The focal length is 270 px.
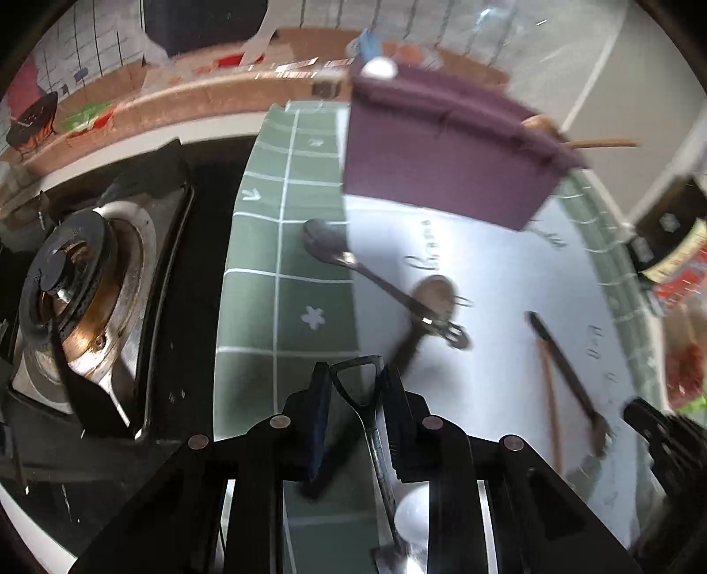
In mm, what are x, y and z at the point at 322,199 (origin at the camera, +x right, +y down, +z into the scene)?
(-25, -79, 205)

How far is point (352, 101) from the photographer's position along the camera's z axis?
0.456ft

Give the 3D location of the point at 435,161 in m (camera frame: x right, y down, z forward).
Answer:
(0.059, -0.100, 0.173)

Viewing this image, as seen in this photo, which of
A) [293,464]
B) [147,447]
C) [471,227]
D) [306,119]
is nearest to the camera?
[293,464]

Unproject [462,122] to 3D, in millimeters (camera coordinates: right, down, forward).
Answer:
(70, -115, 139)

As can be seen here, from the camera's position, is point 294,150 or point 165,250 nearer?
point 165,250

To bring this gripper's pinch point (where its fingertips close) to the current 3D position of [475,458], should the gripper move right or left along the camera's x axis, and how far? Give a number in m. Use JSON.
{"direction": "right", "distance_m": 0.034}

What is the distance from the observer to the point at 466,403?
14.9 cm

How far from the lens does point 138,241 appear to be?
0.16 m

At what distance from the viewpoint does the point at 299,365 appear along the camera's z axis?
14.4 centimetres

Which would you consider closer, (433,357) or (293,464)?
(293,464)

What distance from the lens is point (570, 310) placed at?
198 millimetres

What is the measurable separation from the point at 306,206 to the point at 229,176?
0.08 m

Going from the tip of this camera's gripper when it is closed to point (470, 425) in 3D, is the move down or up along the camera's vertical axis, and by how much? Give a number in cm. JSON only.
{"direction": "down", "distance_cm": 4.3}

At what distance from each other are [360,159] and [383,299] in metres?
0.10

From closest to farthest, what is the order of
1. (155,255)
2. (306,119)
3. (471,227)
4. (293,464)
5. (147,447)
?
(293,464) < (147,447) < (155,255) < (471,227) < (306,119)

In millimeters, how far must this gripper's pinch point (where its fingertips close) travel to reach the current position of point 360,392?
21

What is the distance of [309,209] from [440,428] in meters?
0.18

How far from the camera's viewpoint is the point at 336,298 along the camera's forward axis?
0.17 m

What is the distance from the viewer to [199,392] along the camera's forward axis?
12.5 centimetres

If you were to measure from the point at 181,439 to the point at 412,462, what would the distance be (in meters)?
0.12

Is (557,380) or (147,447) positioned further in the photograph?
(557,380)

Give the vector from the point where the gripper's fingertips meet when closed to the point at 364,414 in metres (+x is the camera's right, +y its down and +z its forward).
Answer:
(0.006, 0.028, 0.007)

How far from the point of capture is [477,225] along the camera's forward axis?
8.66 inches

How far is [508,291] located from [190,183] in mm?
278

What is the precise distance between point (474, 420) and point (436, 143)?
184 millimetres

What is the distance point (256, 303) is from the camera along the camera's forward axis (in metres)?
0.15
